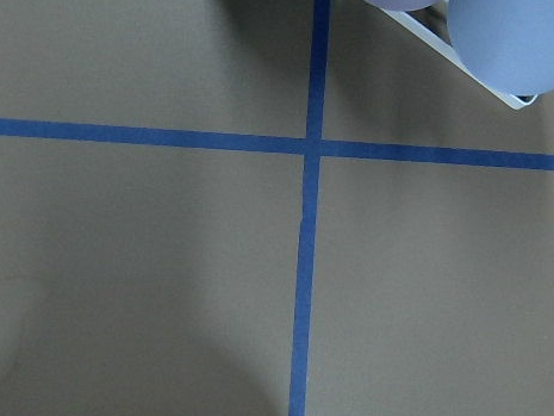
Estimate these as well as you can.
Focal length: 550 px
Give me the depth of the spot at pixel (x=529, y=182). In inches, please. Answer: 14in.
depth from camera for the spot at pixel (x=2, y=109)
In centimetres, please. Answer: 34cm.
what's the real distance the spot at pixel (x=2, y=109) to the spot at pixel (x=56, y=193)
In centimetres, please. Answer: 6cm.
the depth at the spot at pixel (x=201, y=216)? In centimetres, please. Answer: 34cm.
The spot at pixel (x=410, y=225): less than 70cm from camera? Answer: Yes.
